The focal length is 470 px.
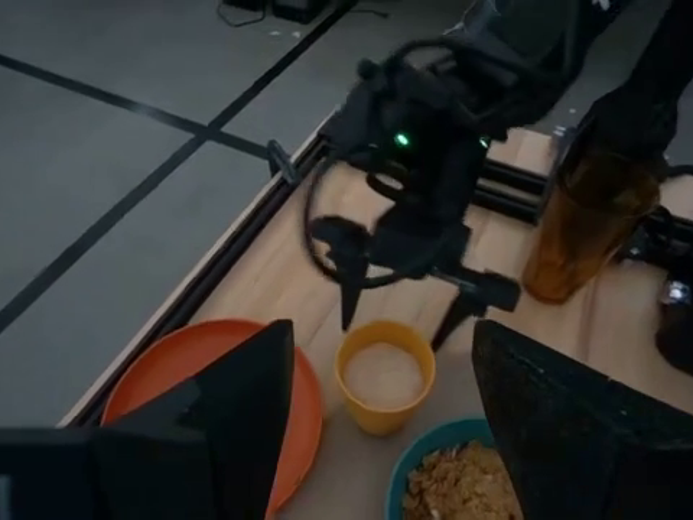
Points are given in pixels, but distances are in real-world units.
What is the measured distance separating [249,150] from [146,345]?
1681mm

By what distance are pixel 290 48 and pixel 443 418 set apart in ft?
8.428

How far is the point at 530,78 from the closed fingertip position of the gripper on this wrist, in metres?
0.271

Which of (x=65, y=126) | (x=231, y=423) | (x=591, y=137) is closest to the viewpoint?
(x=231, y=423)

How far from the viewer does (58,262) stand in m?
1.676

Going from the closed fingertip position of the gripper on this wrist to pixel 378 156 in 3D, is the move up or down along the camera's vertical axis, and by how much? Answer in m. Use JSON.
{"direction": "up", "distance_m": 0.092}

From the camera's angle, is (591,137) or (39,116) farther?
(39,116)

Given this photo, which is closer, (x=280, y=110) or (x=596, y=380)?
(x=596, y=380)

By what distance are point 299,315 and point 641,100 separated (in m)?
0.399

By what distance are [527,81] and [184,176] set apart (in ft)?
6.028

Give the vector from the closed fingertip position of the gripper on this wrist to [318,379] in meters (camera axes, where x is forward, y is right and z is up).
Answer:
(0.362, -0.039, -0.100)

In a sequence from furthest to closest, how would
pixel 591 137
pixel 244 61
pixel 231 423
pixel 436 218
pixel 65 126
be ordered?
1. pixel 244 61
2. pixel 65 126
3. pixel 591 137
4. pixel 436 218
5. pixel 231 423

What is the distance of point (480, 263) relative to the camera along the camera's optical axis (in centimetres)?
55.9

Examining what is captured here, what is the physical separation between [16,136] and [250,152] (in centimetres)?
108.9

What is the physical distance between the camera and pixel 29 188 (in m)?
1.911

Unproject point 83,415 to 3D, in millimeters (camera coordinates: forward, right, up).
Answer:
(436, -248, -146)

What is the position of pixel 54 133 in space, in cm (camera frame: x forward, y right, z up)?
(213.6, -133.9, 57.8)

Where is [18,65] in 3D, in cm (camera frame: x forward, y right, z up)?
(249.9, -176.1, 104.0)

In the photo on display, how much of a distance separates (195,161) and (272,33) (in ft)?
3.727

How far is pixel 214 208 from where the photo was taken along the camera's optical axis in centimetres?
183.5

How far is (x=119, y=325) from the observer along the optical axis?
4.952 ft

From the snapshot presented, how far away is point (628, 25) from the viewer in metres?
2.592

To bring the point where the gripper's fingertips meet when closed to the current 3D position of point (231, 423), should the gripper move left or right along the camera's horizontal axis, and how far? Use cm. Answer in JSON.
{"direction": "left", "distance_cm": 2.7}

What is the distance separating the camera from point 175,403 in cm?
6.6

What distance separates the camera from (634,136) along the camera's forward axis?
0.438 meters

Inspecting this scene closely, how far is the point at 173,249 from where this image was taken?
170.8cm

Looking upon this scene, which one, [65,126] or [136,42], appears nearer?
[65,126]
